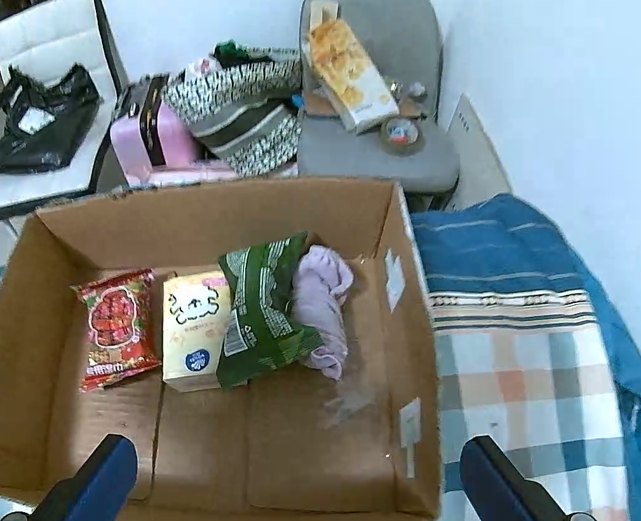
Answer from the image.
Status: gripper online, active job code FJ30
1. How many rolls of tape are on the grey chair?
One
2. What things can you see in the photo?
Open box, red packet, yellow carton, green packet, lilac cloth, chairs, roll of tape, pink case, black bag, checked fabric, gripper fingers
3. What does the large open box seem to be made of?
It seems to be made of brown cardboard.
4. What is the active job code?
FJ30
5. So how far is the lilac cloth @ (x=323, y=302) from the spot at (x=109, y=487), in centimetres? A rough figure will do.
around 25 centimeters
